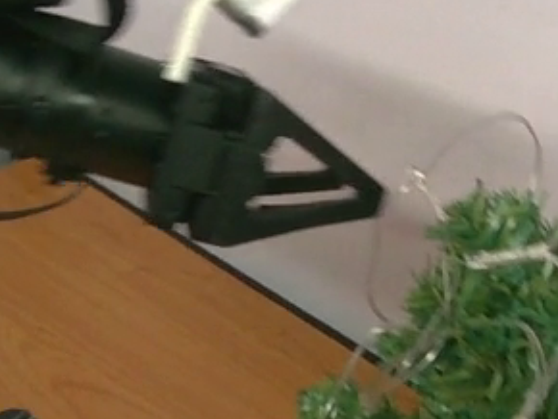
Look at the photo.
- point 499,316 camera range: 24 cm.
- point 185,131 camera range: 30 cm.
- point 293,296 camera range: 76 cm.
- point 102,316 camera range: 69 cm.
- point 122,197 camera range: 86 cm.
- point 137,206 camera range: 85 cm.
